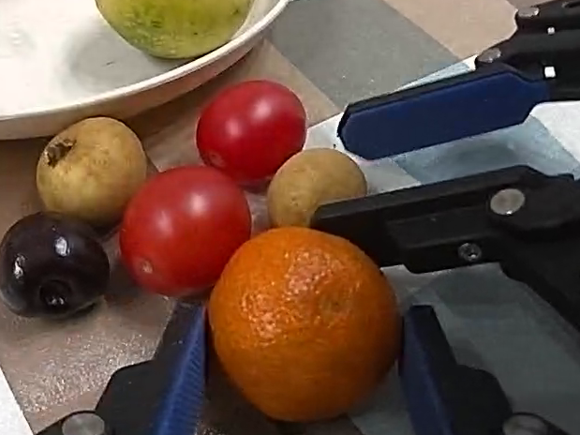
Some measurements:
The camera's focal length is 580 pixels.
1. To drop the plate at pixel (36,65) out of the shot soonest, which way should the camera pan, left or right?
right
2. In photo terms, if a rope tied to the dark cherry at pixel (51,260) is pulled rightwards, does the dark cherry at pixel (51,260) move away from the centre or toward the centre?
toward the centre
3. Which way does the dark cherry at pixel (51,260) slide in the picture if it's pulled away from the small yellow fruit at pixel (311,179), left or right?
left
